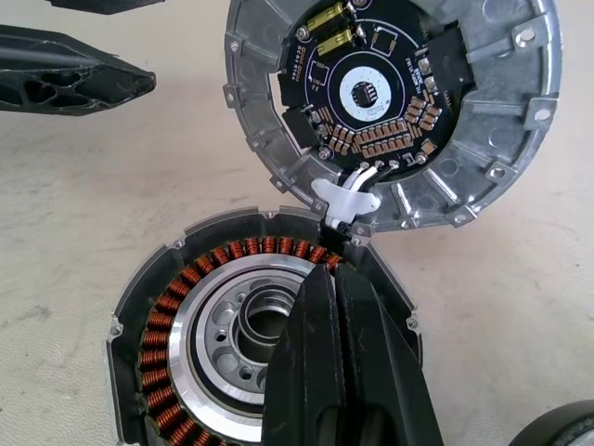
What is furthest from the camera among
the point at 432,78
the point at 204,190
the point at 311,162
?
the point at 204,190

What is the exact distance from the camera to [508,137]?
0.089m

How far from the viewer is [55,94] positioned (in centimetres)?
11.8

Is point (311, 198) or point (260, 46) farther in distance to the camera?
point (311, 198)

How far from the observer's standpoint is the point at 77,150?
0.194 m

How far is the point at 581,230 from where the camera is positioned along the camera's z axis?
17.2cm

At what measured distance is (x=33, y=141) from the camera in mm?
197

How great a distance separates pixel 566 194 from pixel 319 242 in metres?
0.144

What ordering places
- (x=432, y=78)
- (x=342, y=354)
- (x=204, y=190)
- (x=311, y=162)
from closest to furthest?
1. (x=342, y=354)
2. (x=432, y=78)
3. (x=311, y=162)
4. (x=204, y=190)

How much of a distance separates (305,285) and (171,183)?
0.118 meters

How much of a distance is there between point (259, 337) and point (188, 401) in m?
0.026

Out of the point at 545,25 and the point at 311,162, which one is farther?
the point at 311,162

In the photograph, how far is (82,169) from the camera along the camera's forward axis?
184 mm

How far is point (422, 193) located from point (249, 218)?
6.0cm

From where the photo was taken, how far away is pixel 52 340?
0.127m

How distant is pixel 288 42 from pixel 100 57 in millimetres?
62

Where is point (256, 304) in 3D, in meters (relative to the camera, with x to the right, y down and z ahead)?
(-0.011, 0.024, 0.109)

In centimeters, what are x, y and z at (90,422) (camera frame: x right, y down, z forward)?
(-6.3, 6.1, 11.1)

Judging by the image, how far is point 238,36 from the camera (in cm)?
11.0

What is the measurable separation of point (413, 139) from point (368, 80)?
0.021m

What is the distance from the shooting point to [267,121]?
0.402 ft

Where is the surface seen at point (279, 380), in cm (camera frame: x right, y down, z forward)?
(-0.2, 2.8, 6.5)

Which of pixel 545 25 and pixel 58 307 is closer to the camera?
pixel 545 25
